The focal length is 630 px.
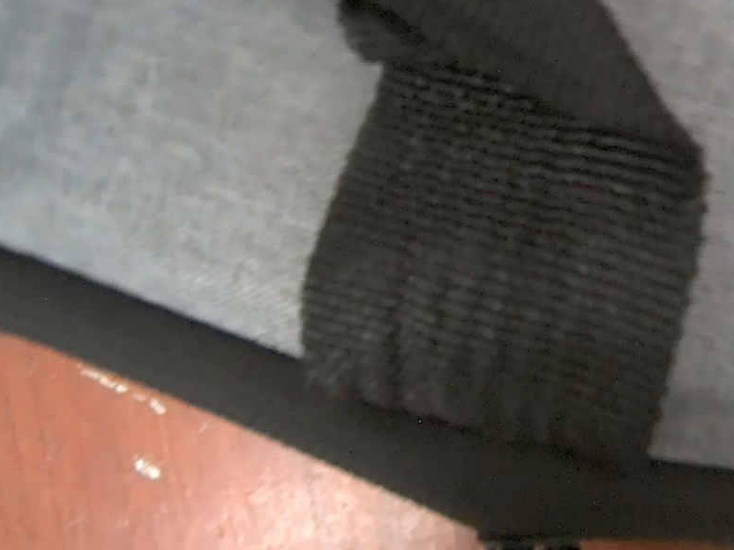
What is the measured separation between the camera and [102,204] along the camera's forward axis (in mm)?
100

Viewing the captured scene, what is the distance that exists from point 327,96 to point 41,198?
47 millimetres

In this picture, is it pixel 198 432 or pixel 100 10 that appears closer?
pixel 100 10

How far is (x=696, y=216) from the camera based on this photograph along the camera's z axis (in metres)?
0.066

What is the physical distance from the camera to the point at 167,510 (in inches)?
5.55

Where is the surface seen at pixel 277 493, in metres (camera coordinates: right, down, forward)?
(-0.015, 0.038, 0.131)

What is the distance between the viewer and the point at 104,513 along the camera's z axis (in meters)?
0.146

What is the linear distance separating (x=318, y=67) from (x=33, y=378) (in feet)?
0.315

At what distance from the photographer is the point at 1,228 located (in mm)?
112

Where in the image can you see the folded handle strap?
(500, 208)

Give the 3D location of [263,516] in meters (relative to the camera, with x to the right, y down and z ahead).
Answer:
(-0.017, 0.042, 0.133)

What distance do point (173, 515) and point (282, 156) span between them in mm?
84

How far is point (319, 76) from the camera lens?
0.261ft

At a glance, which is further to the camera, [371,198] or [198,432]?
[198,432]

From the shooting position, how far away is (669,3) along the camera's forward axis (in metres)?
0.066

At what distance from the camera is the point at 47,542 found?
15.2 cm

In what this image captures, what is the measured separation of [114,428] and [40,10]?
0.253ft

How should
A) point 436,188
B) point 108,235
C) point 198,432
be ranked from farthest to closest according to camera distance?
point 198,432, point 108,235, point 436,188
